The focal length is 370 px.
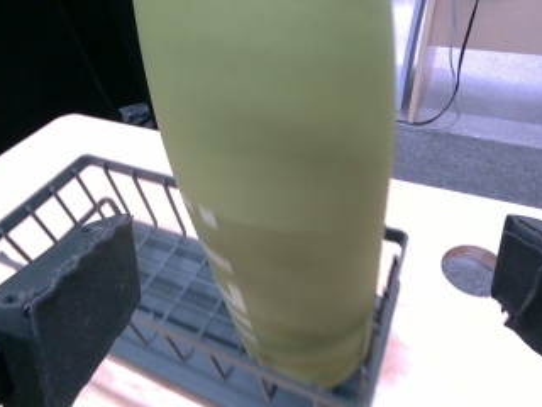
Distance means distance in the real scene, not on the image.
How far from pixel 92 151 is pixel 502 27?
1.395 meters

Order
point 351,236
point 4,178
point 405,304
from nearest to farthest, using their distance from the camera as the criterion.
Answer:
point 351,236, point 405,304, point 4,178

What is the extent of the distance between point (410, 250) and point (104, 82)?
1173 millimetres

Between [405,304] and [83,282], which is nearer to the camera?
[83,282]

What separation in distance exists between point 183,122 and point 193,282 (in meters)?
0.184

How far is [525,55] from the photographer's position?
1355 mm

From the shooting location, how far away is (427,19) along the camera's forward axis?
129.5 centimetres

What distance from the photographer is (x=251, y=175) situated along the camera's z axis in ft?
0.304

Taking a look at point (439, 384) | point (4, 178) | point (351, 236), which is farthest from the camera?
point (4, 178)

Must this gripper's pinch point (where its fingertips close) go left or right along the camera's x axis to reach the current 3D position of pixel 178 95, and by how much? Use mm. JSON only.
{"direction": "left", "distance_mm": 35}

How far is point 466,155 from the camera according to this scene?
1.408 meters

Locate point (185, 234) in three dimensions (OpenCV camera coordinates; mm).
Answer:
(-66, 24, 290)

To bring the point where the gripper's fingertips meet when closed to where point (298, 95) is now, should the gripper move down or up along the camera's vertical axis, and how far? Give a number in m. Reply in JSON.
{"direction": "up", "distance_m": 0.030}

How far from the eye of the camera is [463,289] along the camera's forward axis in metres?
0.275

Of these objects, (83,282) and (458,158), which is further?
(458,158)

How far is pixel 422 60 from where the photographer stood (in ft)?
4.584

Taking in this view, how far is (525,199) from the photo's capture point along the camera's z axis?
1.215 m

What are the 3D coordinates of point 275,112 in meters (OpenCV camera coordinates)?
(0.001, -0.020, 0.083)

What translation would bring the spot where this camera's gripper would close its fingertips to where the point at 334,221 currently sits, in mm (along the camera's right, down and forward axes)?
(5, -1, -9)

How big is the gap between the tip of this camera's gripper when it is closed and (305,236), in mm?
10

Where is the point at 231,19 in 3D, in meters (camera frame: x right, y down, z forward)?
(-0.008, -0.037, 0.074)

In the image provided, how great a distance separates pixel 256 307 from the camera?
13.2 cm

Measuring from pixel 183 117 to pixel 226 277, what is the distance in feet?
0.196

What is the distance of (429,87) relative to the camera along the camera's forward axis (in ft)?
4.955

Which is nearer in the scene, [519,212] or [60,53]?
[519,212]

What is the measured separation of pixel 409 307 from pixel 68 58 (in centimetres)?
114.5

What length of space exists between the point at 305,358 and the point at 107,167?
19.8 cm
